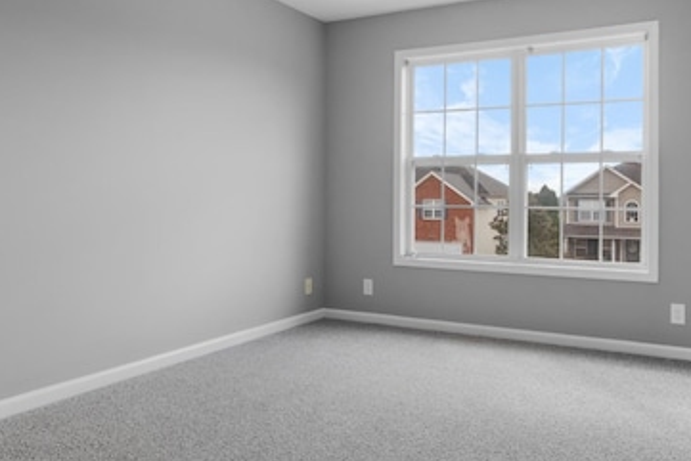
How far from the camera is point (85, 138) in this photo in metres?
3.30

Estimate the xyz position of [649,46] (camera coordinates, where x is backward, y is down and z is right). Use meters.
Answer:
(-3.63, -1.20, 1.99)

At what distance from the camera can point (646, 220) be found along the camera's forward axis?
3743 mm

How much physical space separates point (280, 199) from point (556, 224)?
205 centimetres

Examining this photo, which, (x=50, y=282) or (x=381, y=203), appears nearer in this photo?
(x=50, y=282)

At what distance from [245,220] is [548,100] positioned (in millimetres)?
2320

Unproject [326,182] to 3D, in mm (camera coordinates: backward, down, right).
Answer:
(-5070, -411, -142)

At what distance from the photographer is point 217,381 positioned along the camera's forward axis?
3445 mm

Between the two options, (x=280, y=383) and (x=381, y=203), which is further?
(x=381, y=203)

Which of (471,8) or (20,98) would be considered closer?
(20,98)

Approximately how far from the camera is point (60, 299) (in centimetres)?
324

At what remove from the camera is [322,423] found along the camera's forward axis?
2.78m

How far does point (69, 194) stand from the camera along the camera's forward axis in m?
3.25

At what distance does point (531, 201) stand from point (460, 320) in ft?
3.37

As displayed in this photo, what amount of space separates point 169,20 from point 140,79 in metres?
0.44

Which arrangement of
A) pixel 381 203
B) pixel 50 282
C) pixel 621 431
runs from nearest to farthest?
pixel 621 431 → pixel 50 282 → pixel 381 203

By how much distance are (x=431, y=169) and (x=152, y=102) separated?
2.11 m

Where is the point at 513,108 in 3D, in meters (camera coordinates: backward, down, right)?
(-4.26, -0.91, 1.25)

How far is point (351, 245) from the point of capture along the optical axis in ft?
16.2

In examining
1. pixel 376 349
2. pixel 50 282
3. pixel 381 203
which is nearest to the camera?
pixel 50 282

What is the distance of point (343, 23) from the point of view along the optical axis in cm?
492

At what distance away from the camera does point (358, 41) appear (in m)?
4.84

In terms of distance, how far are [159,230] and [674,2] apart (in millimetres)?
3503
